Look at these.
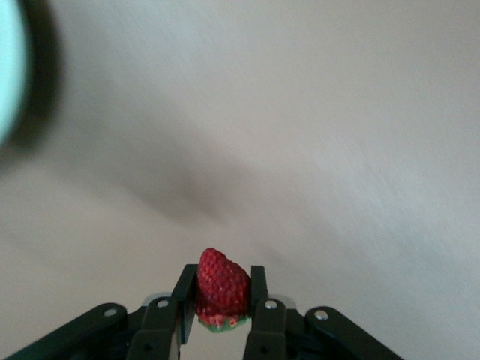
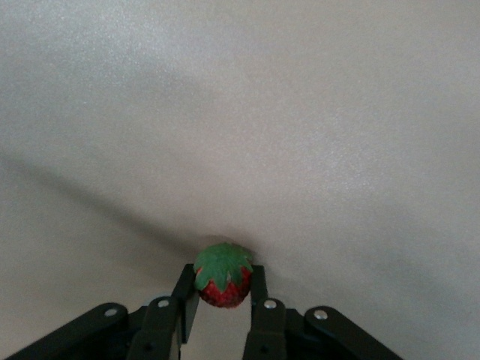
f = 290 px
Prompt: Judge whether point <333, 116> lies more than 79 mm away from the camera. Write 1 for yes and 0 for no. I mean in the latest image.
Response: 1

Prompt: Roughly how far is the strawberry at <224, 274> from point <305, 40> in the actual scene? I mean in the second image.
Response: 119 mm

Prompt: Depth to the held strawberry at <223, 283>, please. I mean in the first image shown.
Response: 135 mm

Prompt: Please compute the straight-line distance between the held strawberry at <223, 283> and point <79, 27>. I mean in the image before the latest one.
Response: 195 mm

